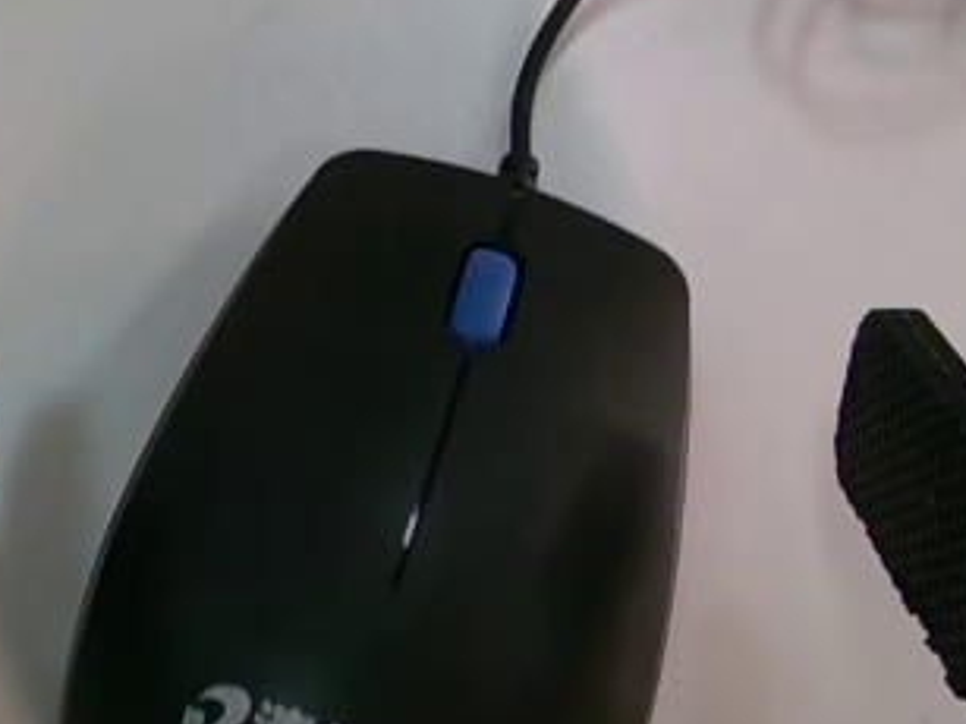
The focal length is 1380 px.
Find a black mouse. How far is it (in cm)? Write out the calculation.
Pixel: (382, 590)
Edge pixels: (118, 511), (669, 611)
Size in the image = √((669 - 118)² + (611 - 511)²) = 560 px
Actual size ≈ 6.2 cm
Distance = focal length · actual size / size in the image = 1380 · 6.2 / 560 = 15.3 cm
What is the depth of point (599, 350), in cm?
16.0
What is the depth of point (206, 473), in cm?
14.8
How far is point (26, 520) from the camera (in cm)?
17.8
